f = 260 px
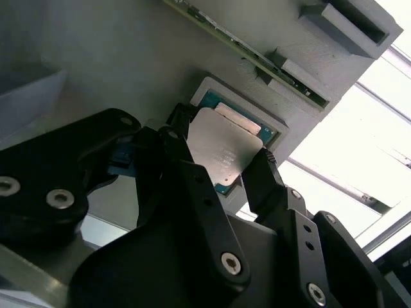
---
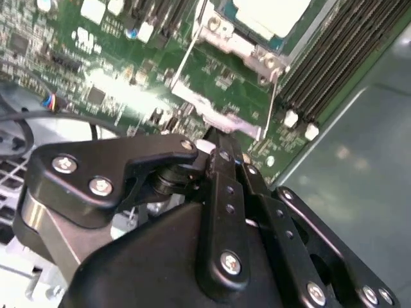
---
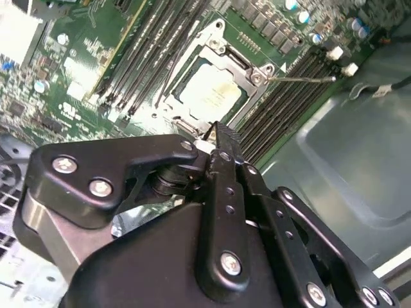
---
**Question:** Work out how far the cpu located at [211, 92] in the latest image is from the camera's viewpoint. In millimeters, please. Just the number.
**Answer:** 221

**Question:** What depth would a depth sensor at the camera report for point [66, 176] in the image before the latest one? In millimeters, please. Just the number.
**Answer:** 67

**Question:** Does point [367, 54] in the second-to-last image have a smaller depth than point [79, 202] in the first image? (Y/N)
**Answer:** N

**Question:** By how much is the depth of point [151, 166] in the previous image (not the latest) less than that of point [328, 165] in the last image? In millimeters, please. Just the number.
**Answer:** 100

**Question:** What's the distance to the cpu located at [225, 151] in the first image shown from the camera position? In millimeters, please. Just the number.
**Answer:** 148

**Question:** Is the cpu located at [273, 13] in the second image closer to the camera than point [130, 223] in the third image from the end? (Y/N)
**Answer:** Y

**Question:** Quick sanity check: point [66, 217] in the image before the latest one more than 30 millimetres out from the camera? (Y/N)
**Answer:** Y

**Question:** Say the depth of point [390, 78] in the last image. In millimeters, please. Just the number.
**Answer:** 190

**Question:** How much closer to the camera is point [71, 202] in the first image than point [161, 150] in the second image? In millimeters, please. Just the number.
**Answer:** 39

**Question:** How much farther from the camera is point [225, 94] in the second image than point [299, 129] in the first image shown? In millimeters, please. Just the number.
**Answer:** 36

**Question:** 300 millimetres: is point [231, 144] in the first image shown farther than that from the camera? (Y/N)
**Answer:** N

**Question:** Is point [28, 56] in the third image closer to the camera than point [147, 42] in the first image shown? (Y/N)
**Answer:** N

